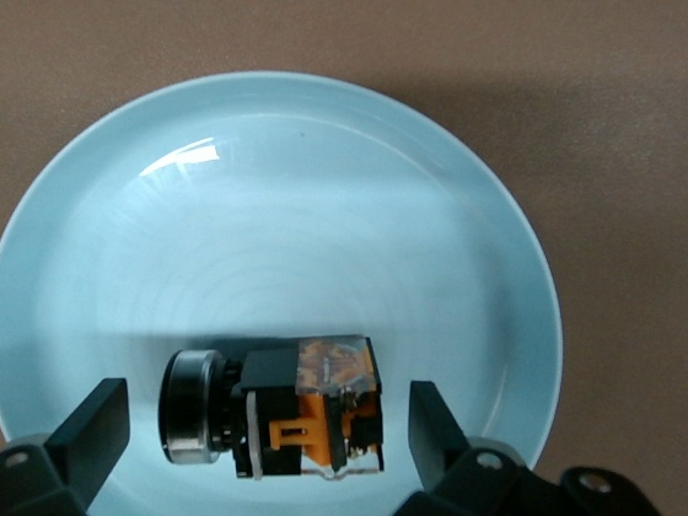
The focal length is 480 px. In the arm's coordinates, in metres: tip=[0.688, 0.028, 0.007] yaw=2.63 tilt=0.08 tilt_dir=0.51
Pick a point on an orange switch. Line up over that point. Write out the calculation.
Orange switch: at (273, 409)
Going straight down, the gripper lands at: (268, 406)
Gap right in the image ≈ 0.004 m
Gap up in the image ≈ 0.013 m
Image right, in the arm's axes = (cos(yaw), sin(yaw)) = (cos(2.63), sin(2.63)) = (-0.872, 0.490)
Image up, in the arm's axes = (-sin(yaw), cos(yaw)) = (-0.490, -0.872)
Move = gap right · image right + gap up · image up = 0.004 · (-0.872, 0.490) + 0.013 · (-0.490, -0.872) = (-0.010, -0.009) m
Target = tip + move = (0.688, 0.028) + (-0.010, -0.009) = (0.678, 0.019) m
Length of the move = √((-0.010)² + (-0.009)²) = 0.013 m
Lined up before moving (within 0.02 m)? 0.013 < 0.02, so yes
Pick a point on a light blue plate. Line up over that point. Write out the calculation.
Light blue plate: at (270, 209)
Going straight down, the gripper lands at: (268, 406)
Gap right in the image ≈ 0.003 m
Gap up in the image ≈ 0.068 m
Image right, in the arm's axes = (cos(yaw), sin(yaw)) = (cos(2.63), sin(2.63)) = (-0.872, 0.490)
Image up, in the arm's axes = (-sin(yaw), cos(yaw)) = (-0.490, -0.872)
Move = gap right · image right + gap up · image up = 0.003 · (-0.872, 0.490) + 0.068 · (-0.490, -0.872) = (-0.036, -0.058) m
Target = tip + move = (0.688, 0.028) + (-0.036, -0.058) = (0.652, -0.030) m
Length of the move = √((-0.036)² + (-0.058)²) = 0.068 m
Lined up before moving (within 0.02 m)? 0.068 ≥ 0.02, so no
